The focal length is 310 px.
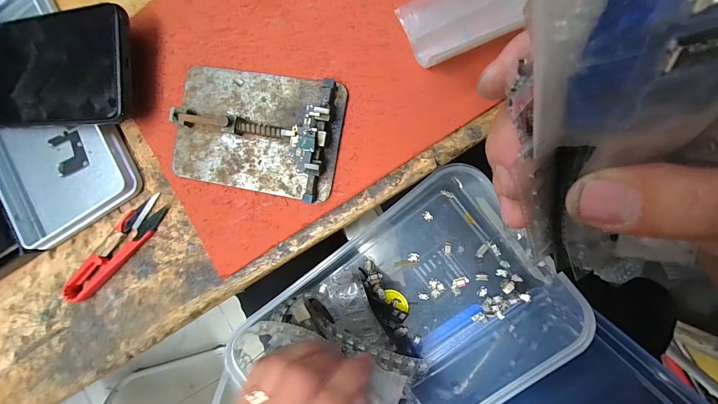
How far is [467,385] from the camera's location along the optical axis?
29.5 cm

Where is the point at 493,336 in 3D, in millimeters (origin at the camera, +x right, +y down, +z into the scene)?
(130, 130, 296)

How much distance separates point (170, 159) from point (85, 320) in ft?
0.482

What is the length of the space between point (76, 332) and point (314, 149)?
0.239m

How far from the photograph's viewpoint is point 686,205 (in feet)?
0.288

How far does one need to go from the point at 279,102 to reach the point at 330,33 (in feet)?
0.189

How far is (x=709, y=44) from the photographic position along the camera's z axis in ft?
0.201

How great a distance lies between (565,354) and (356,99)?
9.23 inches

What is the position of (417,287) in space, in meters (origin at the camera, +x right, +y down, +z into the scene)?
(0.058, 0.086, 0.306)

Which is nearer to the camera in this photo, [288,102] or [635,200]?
[635,200]

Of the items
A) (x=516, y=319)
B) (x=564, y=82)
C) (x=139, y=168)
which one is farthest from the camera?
(x=516, y=319)

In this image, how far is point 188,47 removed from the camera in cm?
21.9

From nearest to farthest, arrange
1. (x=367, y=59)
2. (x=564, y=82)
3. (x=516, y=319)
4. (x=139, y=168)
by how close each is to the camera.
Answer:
(x=564, y=82), (x=367, y=59), (x=139, y=168), (x=516, y=319)

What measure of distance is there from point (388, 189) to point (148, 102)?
18.3 cm

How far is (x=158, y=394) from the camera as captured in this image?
39.73 inches

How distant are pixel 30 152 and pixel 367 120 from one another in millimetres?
267

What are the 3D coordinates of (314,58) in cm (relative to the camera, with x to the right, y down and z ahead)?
(-3.1, -9.8, 20.8)

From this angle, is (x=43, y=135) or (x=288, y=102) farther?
(x=43, y=135)

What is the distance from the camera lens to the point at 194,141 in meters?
0.215

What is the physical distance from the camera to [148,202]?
0.227 metres

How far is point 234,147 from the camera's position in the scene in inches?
8.32

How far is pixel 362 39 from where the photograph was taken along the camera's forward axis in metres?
0.202

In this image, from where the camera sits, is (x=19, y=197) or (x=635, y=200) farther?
(x=19, y=197)
